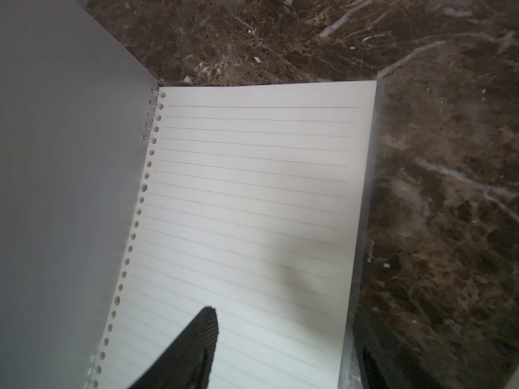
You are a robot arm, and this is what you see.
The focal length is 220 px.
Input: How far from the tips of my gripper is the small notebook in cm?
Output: The gap is 6.6 cm.
